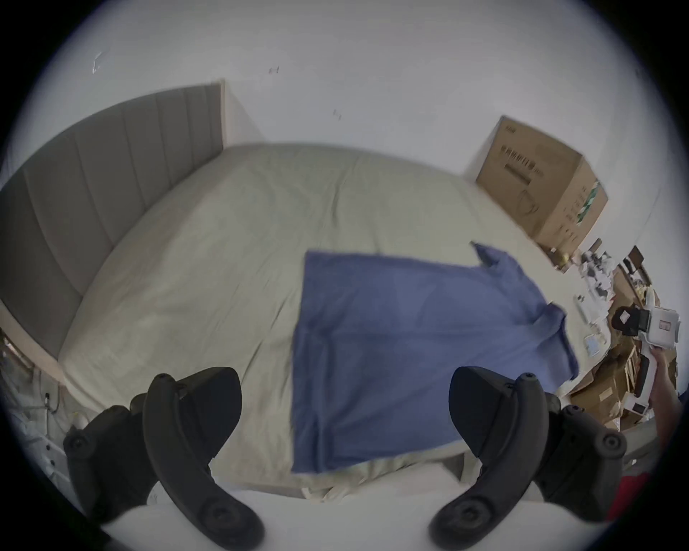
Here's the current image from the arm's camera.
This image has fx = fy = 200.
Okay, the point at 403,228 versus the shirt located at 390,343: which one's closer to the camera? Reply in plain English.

Of the two, the point at 403,228 and the shirt located at 390,343, the one nearest the camera is the shirt located at 390,343.

